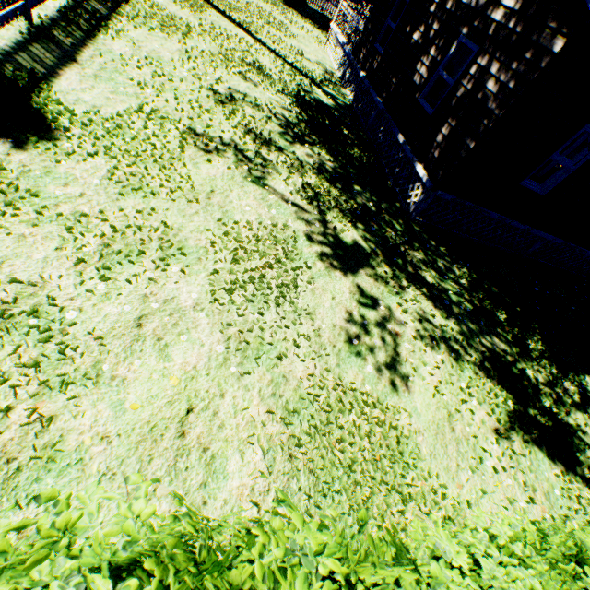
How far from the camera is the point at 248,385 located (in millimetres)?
3697

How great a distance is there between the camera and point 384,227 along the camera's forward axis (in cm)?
752

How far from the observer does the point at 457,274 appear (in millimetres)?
7648

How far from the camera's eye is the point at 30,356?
2.96 meters

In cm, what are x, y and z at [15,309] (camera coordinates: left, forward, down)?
(298, 315, 15)

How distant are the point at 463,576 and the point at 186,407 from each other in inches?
107

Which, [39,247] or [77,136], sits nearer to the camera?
[39,247]

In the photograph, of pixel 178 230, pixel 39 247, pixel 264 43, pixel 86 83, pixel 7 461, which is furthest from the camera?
pixel 264 43

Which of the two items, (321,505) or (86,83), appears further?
(86,83)

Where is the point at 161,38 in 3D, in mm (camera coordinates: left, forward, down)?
(3902, 8641, -7520)

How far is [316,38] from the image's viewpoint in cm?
1753

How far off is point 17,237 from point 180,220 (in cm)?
200

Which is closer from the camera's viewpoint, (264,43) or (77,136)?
(77,136)

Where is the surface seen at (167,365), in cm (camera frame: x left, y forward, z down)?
(149, 344, 82)

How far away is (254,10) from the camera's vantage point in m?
15.0

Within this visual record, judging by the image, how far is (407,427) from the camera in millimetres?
4297

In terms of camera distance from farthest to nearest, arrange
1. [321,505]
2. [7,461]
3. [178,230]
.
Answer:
[178,230]
[321,505]
[7,461]

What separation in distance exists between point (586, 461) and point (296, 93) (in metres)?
12.6

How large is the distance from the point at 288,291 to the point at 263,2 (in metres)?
21.1

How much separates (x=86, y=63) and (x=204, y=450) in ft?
26.8

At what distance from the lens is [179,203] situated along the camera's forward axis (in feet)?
16.5

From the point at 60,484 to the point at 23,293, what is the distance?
2004 millimetres

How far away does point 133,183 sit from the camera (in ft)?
15.7
